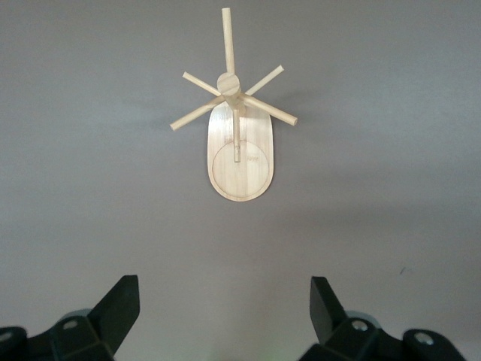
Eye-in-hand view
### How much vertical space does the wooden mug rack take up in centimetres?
About 29.1 centimeters.

